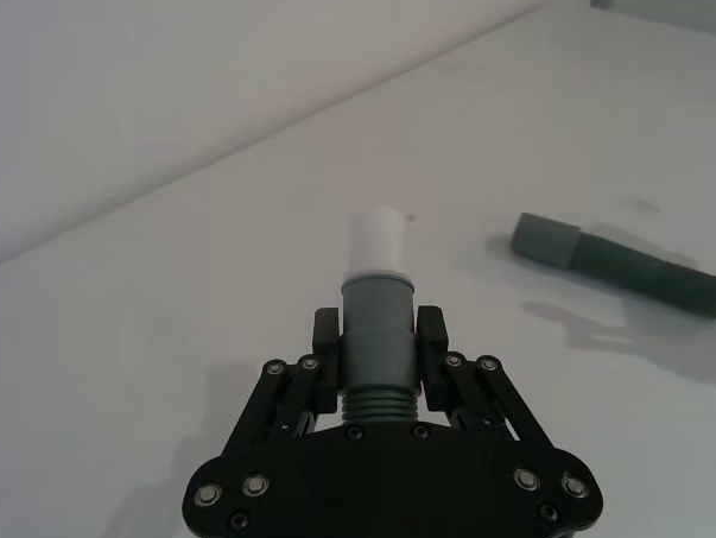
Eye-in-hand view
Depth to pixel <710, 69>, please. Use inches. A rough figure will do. Approximately 24in.
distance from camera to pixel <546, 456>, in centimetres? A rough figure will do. Its depth is about 11cm.
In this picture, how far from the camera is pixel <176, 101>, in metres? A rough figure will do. The camera is 0.30m from pixel <176, 101>.
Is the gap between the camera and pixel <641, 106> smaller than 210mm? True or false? false
